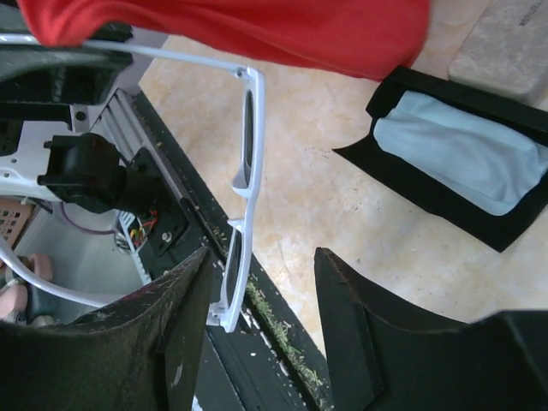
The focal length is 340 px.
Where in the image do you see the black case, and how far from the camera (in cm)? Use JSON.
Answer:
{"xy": [428, 193], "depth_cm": 27.8}

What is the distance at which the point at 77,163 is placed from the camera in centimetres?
39.2

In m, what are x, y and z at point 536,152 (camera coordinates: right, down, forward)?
(0.193, -0.041, 0.244)

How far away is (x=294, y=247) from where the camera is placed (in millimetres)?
358

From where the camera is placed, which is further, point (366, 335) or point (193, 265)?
point (193, 265)

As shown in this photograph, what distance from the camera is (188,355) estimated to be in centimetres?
10.3

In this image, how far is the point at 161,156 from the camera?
1.784ft

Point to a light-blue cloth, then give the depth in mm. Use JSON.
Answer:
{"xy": [462, 154], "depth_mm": 271}

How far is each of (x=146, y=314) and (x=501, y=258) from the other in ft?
0.874

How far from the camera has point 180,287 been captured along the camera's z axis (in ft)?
0.322

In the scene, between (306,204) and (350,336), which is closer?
(350,336)

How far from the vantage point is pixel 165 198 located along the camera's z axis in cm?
48.9

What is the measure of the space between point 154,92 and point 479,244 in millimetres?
562

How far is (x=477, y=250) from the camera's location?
10.27 inches

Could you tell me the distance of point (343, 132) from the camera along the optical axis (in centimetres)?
35.6

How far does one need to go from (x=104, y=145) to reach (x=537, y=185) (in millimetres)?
445

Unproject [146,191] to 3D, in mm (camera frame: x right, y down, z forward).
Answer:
(-183, -24, 482)

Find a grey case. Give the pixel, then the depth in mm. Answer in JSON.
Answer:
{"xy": [514, 43], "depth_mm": 248}

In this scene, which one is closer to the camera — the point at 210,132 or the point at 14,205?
the point at 210,132
